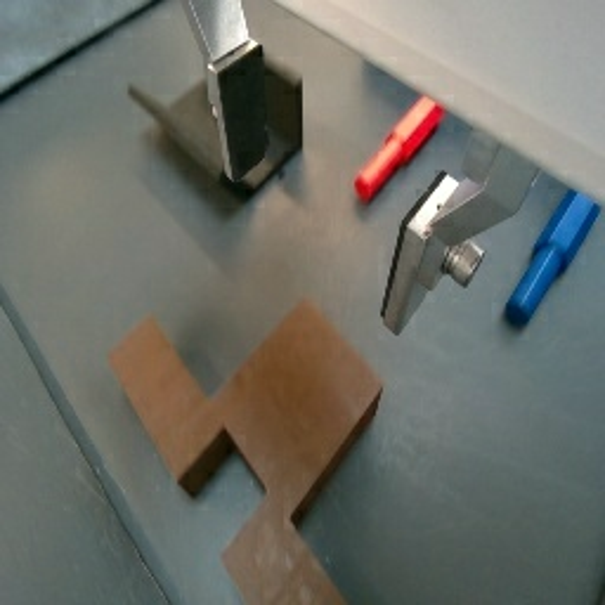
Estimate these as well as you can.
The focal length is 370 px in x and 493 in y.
What's the depth to the surface at column 308, row 282?
A. 15.4 cm
B. 26.0 cm
-> B. 26.0 cm
Which is further off, the surface at column 521, row 327 or the surface at column 275, row 29?
A. the surface at column 521, row 327
B. the surface at column 275, row 29
-> B. the surface at column 275, row 29
At what distance from the camera does the surface at column 79, row 386 appear?
A. 23.5 cm
B. 36.6 cm
-> A. 23.5 cm
i need the depth for the surface at column 563, row 516
A. 9.8 cm
B. 19.0 cm
-> B. 19.0 cm
Could you tell me how far apart the surface at column 275, row 29 and the surface at column 79, row 386 really are?
A. 22.3 cm
B. 14.9 cm
C. 33.3 cm
D. 49.8 cm
-> C. 33.3 cm
